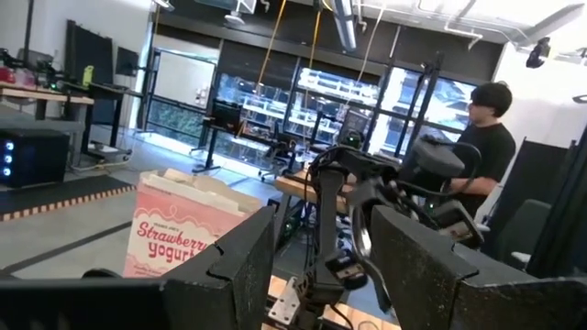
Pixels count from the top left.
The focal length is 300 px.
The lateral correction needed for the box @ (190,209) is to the left.
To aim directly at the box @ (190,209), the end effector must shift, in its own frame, down.
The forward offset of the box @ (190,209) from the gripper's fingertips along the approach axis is 30.9 centimeters.
